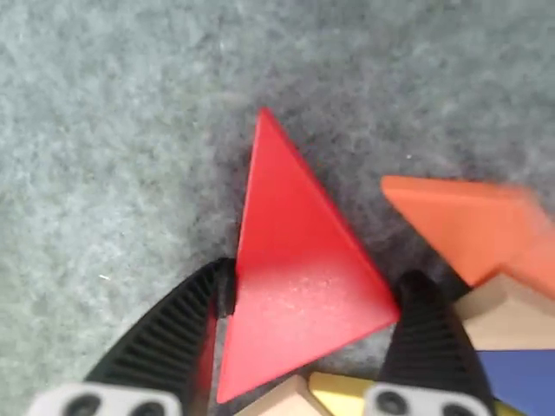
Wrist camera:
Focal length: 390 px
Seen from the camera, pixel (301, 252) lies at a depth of 114 mm.
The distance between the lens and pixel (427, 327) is 96 mm.
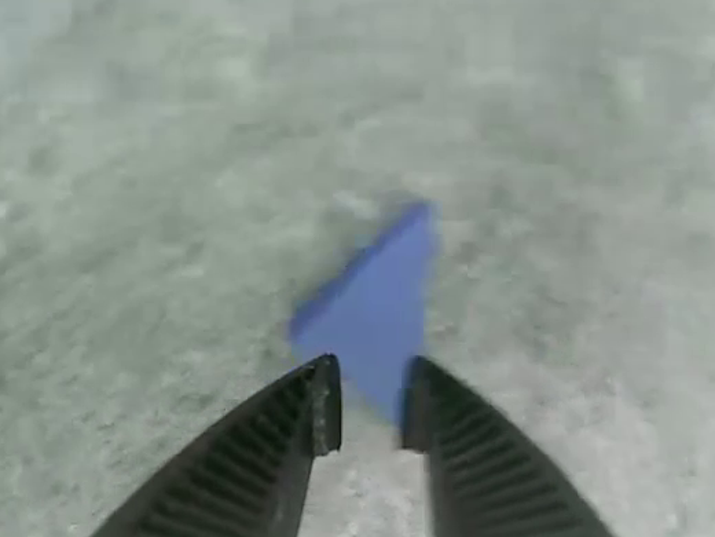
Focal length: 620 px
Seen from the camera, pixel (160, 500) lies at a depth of 88 mm.
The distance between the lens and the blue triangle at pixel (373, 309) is 165 mm.
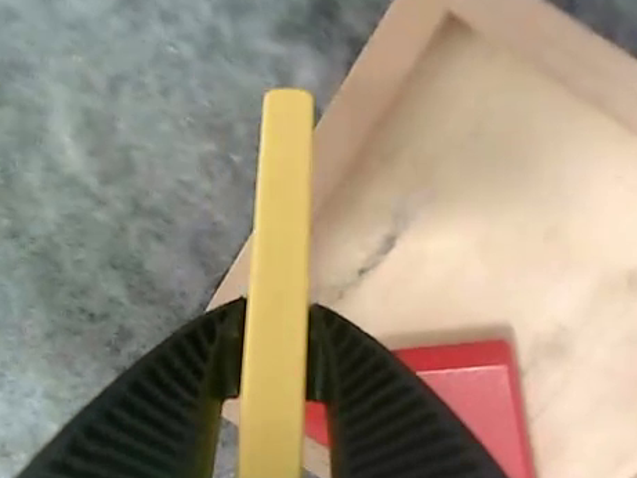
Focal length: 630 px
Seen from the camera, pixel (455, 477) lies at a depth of 85 mm.
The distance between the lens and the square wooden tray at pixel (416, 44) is 123 mm.
